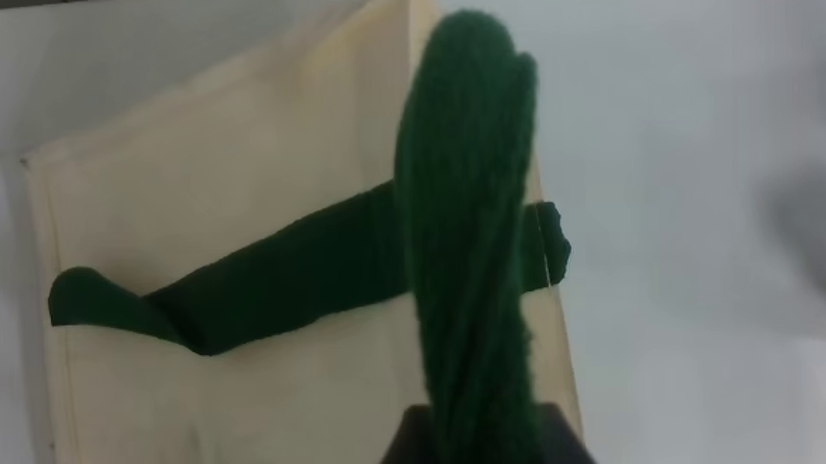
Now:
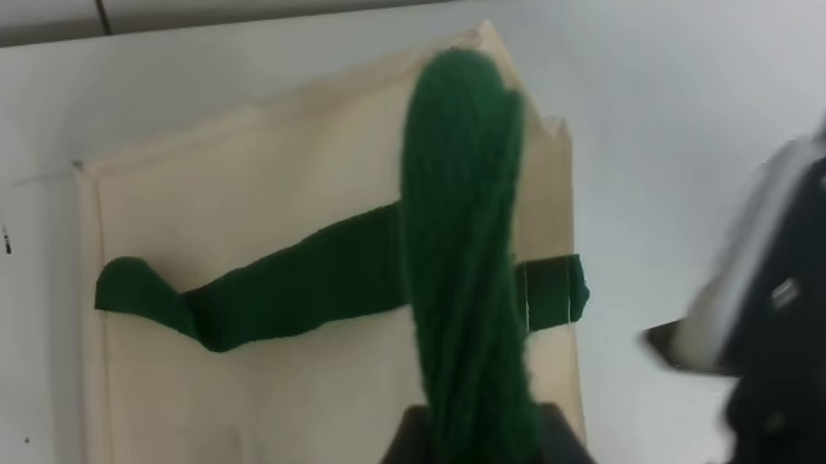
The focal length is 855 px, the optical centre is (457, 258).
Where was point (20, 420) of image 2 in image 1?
out of view
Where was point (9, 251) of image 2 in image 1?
out of view
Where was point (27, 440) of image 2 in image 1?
out of view
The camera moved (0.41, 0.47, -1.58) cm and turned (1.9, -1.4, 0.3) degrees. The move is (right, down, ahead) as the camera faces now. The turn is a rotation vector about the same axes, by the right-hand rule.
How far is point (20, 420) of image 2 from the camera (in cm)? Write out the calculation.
Same point in image 1: out of view, so can't triangulate
Depth by eye: about 41.7 cm
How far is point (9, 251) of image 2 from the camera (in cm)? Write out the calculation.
Same point in image 1: out of view, so can't triangulate
Depth by eye: about 43.5 cm
